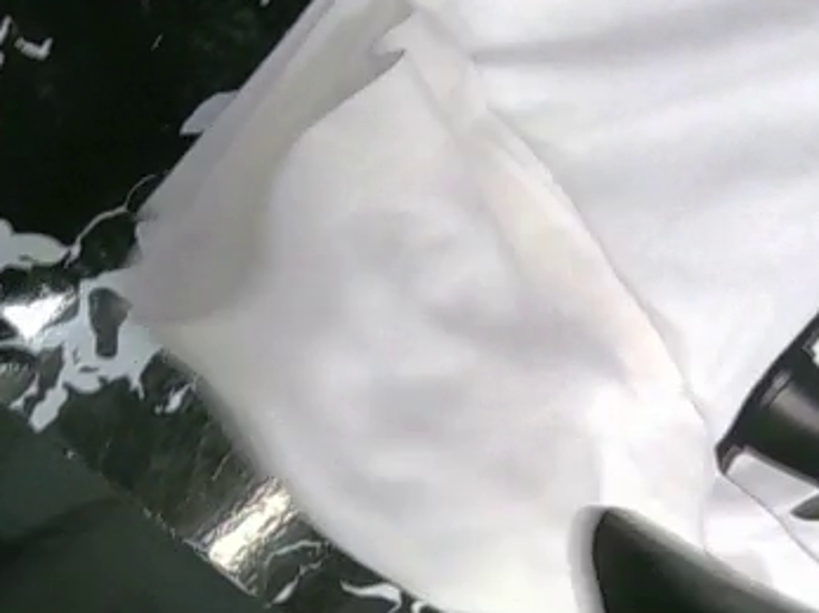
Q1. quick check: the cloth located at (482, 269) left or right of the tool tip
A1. Right

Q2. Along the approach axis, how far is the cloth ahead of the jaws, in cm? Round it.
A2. Roughly 10 cm

